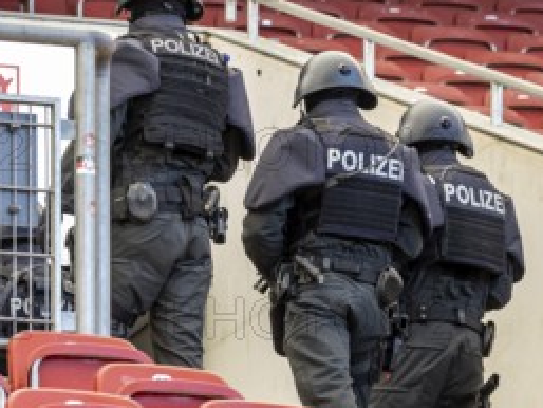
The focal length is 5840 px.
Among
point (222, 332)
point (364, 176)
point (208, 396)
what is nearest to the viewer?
point (208, 396)

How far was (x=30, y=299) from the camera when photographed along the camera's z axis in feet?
66.2

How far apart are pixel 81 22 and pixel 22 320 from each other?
11418 mm

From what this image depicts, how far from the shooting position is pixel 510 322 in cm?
2677

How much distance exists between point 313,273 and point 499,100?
6874 millimetres

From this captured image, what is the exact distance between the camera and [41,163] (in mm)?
20361

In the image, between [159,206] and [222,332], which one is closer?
[159,206]

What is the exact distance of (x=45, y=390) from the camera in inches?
677

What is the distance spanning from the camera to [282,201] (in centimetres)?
2155

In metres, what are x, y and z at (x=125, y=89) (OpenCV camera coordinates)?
(-0.55, -0.43, 21.93)

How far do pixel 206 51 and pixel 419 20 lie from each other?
12686 millimetres

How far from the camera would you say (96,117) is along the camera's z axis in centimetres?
2061

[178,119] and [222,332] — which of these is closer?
[178,119]

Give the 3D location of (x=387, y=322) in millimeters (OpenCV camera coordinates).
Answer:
(437, 445, 21995)

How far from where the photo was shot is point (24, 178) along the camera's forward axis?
20.2m

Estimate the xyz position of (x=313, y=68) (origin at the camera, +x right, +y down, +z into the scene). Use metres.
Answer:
(0.16, -0.52, 22.61)

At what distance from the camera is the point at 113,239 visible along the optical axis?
21.9 meters

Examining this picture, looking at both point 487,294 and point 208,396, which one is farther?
point 487,294

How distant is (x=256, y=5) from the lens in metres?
31.1

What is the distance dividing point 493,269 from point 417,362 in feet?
1.81

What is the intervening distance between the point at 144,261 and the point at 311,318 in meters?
0.81

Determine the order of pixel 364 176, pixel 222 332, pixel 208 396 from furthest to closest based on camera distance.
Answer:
pixel 222 332 → pixel 364 176 → pixel 208 396

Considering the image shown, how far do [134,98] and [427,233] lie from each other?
50.9 inches
